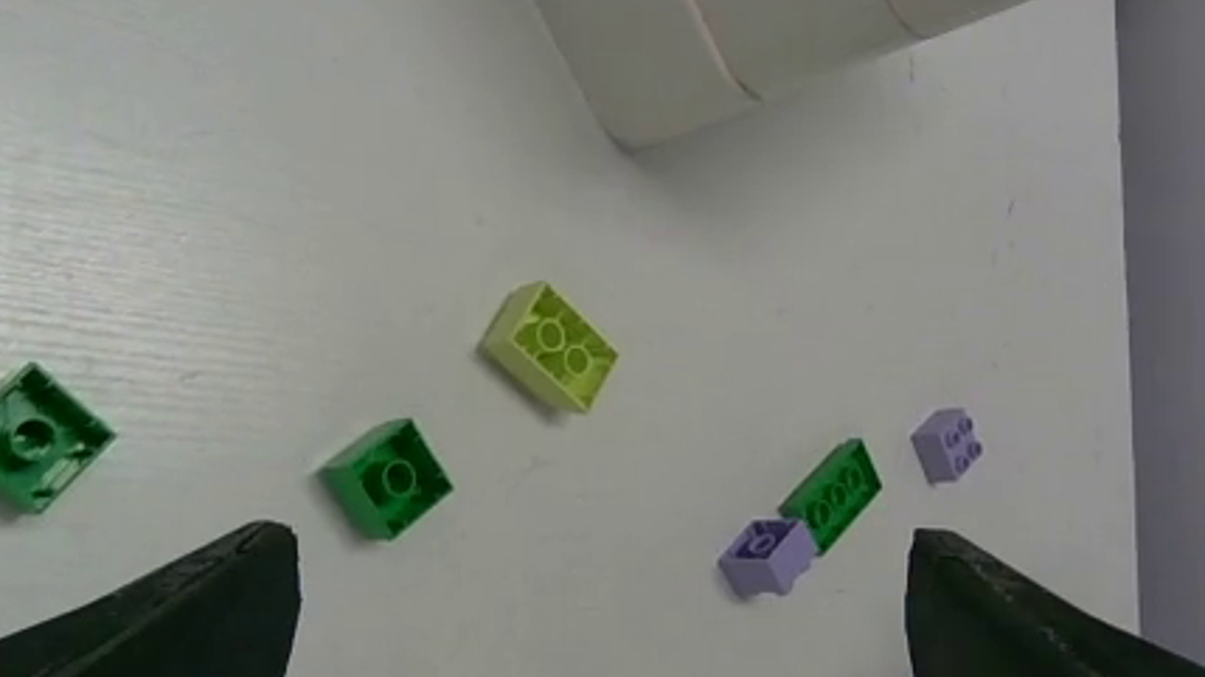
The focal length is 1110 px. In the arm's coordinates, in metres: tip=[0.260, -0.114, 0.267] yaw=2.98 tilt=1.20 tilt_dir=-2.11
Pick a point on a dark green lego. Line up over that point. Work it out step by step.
Dark green lego: pixel (29, 436)
Where the gripper would land: (51, 578)
Gap right in the image ~ -0.013 m
Gap up in the image ~ 0.041 m
Image right, in the arm's axes = (cos(yaw), sin(yaw)) = (cos(2.98), sin(2.98)) = (-0.987, 0.161)
Image up, in the arm's axes = (-sin(yaw), cos(yaw)) = (-0.161, -0.987)
Move = gap right * image right + gap up * image up = -0.013 * (-0.987, 0.161) + 0.041 * (-0.161, -0.987) = (0.006, -0.043) m
Target = tip + move = (0.260, -0.114) + (0.006, -0.043) = (0.266, -0.157) m
Length of the move = sqrt(0.006**2 + (-0.043)**2) = 0.043 m
Lined up before moving (within 0.02 m)? 0.043 >= 0.02, so no
